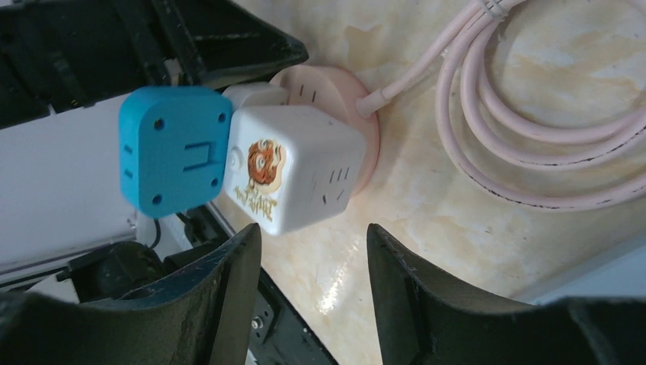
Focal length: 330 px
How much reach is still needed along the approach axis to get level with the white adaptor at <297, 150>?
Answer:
2.6 cm.
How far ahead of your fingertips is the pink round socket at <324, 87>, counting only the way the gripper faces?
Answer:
9.9 cm.
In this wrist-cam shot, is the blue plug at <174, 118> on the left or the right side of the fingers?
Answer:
Left.
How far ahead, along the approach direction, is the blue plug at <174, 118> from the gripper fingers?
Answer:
3.9 cm.
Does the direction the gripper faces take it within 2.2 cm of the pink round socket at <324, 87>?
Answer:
Yes.
